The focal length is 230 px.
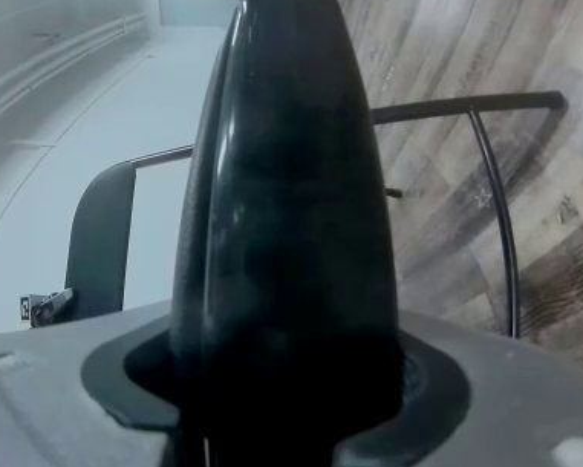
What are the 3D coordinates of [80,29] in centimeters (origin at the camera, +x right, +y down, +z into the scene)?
(-329.0, -294.9, 182.0)

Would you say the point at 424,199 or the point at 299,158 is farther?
the point at 424,199

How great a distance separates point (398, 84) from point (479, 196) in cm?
38.4

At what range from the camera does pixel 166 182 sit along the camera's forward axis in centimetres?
136.9

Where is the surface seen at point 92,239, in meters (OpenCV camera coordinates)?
(-0.381, 0.030, 0.364)

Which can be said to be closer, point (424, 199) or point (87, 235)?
point (87, 235)

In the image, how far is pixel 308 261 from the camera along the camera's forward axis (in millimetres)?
63

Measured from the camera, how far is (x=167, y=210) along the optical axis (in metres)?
1.272

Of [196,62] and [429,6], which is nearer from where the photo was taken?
[429,6]

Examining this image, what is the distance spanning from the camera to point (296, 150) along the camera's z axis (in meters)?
0.063

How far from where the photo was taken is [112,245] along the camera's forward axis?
0.354m

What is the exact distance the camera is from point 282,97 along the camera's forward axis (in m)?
0.063

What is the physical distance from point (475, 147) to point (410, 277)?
335 mm

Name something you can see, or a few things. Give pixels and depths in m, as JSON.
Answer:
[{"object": "thick seat", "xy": [288, 204], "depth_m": 0.063}]

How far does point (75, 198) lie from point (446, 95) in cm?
189.5

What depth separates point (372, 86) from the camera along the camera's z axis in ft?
2.115

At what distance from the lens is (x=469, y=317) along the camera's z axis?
1.270 feet

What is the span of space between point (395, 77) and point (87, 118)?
248.5 cm
